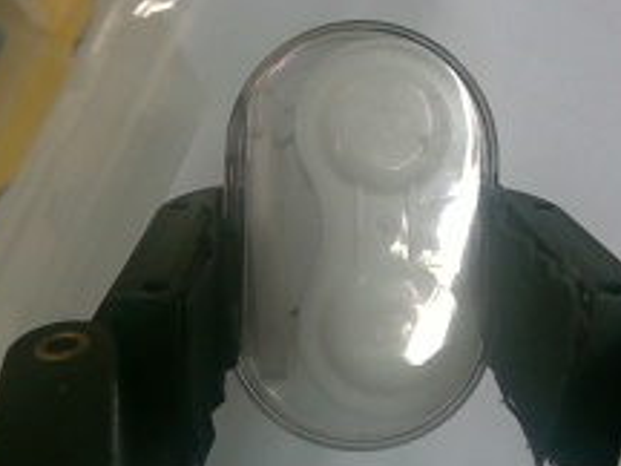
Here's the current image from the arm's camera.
camera range to the spot at (27, 73): 22.3 cm
camera range to the spot at (96, 81): 13.1 cm
camera range to the case at (360, 231): 8.1 cm
